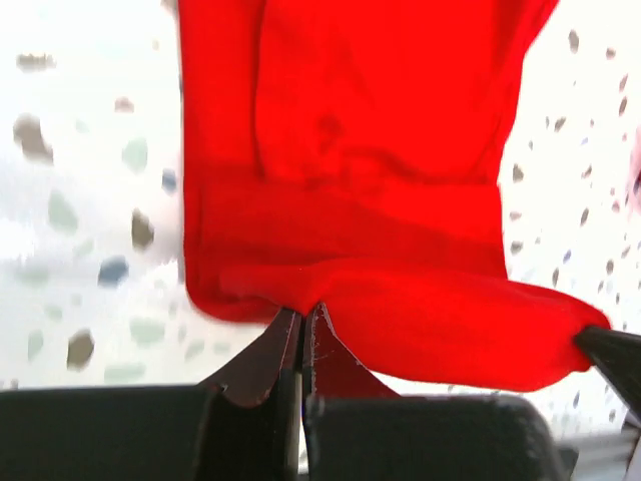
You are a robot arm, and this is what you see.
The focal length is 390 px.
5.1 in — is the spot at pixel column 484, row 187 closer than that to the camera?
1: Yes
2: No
2
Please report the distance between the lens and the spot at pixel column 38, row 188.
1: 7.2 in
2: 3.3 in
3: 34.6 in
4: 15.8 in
1
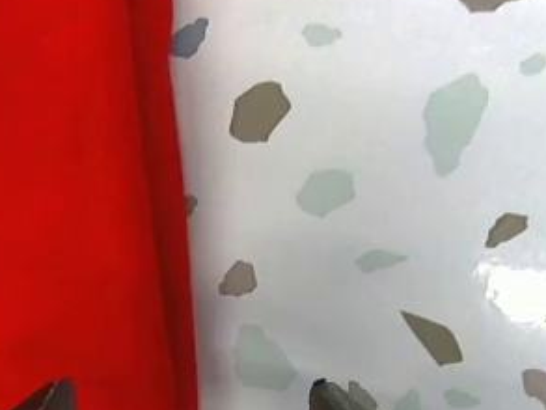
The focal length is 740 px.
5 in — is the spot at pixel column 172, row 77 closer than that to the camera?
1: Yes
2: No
2
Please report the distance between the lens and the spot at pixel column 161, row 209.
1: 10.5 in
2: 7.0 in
2
